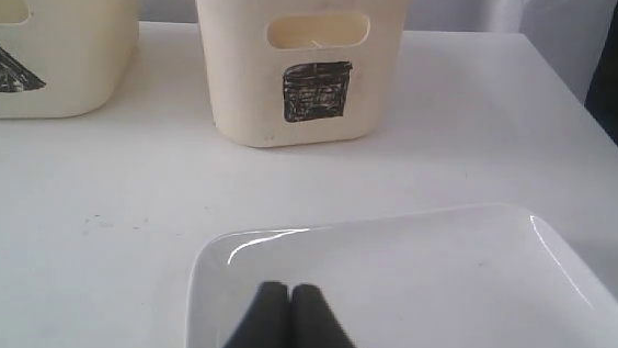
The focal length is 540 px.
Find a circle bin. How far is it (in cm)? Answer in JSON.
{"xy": [301, 33], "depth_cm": 57.6}
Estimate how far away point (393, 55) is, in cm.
43.6
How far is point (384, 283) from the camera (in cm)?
35.0
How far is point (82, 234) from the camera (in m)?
0.392
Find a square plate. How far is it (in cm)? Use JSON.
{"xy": [471, 306], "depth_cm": 33.3}
